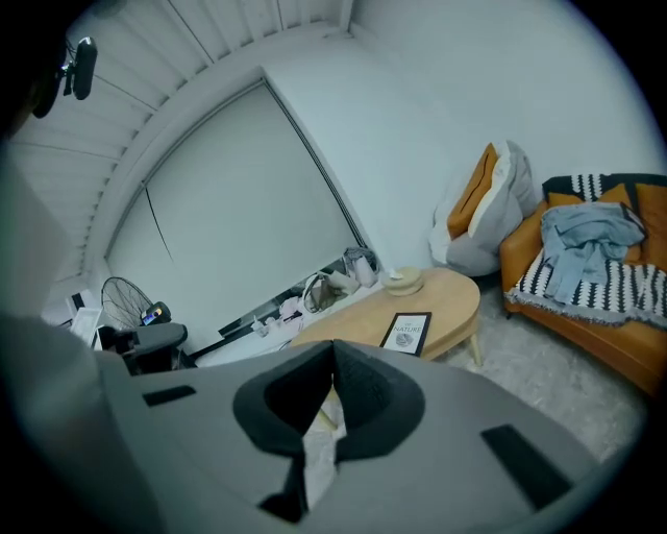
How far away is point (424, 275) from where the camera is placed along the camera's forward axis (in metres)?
0.784

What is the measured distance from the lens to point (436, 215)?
1.046 m

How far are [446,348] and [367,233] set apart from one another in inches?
32.40

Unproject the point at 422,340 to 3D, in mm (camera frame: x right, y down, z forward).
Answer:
(291, 247, 444)

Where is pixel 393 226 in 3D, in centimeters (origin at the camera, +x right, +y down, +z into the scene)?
(43.0, -27.4, 106.9)

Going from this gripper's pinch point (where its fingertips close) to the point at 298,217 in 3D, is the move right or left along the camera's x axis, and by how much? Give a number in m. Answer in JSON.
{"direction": "left", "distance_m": 0.285}

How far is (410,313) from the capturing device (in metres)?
0.591

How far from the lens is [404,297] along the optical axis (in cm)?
71.6

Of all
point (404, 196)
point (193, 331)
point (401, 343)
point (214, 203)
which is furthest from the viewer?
point (193, 331)

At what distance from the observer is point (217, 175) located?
1.087 meters

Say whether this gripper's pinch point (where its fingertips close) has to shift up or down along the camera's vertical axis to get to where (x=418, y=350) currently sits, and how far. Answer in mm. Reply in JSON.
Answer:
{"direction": "down", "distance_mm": 215}

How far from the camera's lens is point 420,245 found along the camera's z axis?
111.6 centimetres

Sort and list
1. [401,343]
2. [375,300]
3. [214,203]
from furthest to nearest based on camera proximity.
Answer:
1. [214,203]
2. [375,300]
3. [401,343]

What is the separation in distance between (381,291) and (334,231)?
693 millimetres

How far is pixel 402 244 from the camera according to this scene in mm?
1102

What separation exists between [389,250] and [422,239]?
0.296m

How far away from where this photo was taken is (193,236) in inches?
46.18

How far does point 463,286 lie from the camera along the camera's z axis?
0.543 meters

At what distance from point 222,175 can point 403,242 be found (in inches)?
63.36

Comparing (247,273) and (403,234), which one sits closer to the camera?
(403,234)

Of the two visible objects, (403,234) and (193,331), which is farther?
(193,331)

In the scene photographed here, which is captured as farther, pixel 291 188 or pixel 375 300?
pixel 291 188

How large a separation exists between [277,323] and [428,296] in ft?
3.882

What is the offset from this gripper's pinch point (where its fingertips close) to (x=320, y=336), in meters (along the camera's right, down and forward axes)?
(-0.062, 0.329, 0.689)

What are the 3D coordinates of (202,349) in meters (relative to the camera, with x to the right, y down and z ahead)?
(-1.623, 1.056, 1.475)

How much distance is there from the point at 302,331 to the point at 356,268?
0.589 metres

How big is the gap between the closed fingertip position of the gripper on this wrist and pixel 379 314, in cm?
67.0
